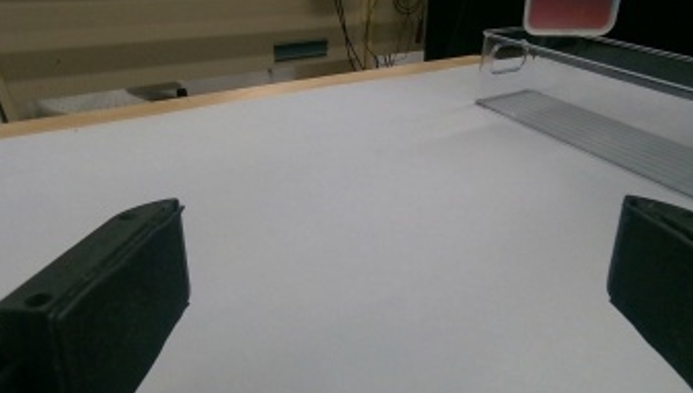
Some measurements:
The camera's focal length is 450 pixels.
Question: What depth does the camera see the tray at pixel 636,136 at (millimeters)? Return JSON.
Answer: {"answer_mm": 370}

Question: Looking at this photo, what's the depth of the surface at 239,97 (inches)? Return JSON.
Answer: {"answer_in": 20.3}

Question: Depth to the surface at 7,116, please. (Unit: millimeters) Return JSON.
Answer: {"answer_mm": 1188}

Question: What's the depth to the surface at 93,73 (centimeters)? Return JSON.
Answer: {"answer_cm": 126.1}

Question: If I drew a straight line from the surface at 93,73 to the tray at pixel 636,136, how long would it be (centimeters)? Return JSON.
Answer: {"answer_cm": 134.7}

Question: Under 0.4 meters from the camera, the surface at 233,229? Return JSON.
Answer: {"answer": true}

